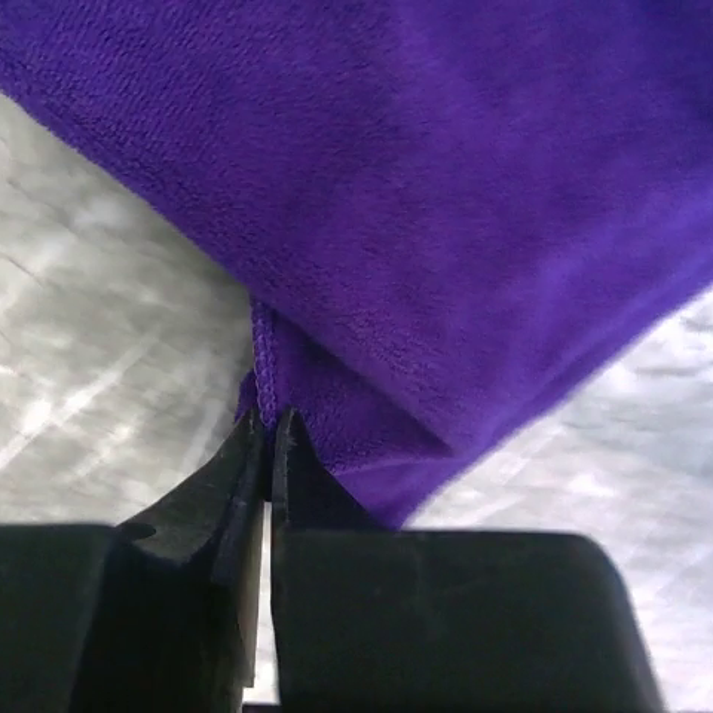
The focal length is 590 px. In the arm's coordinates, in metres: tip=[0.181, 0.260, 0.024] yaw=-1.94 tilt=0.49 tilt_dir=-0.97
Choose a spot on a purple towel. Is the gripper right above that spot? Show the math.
Purple towel: pixel (458, 196)
Where the gripper would land: (261, 401)
Gap right in the image: about 0.049 m
Gap up in the image: about 0.054 m
Image right, in the arm's axes = (cos(yaw), sin(yaw)) = (cos(-1.94), sin(-1.94)) = (-0.361, -0.933)
Image up, in the arm's axes = (-sin(yaw), cos(yaw)) = (0.933, -0.361)
Move = gap right * image right + gap up * image up = 0.049 * (-0.361, -0.933) + 0.054 * (0.933, -0.361) = (0.033, -0.065) m
Goal = tip + move = (0.181, 0.260) + (0.033, -0.065) = (0.214, 0.195) m
Distance to move = sqrt(0.033^2 + (-0.065)^2) = 0.073 m
Lined up (within 0.02 m)? 0.073 >= 0.02, so no
